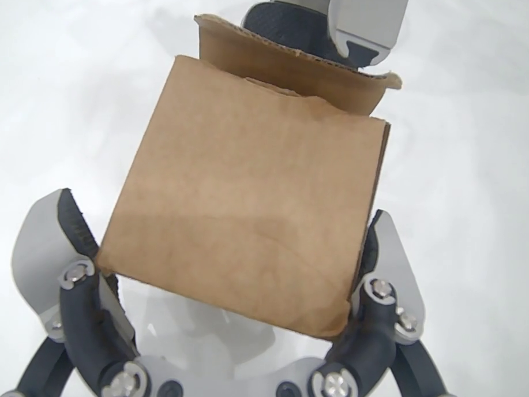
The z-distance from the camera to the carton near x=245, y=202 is 9.2 centimeters.
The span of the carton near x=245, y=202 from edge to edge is 8.4 centimeters.
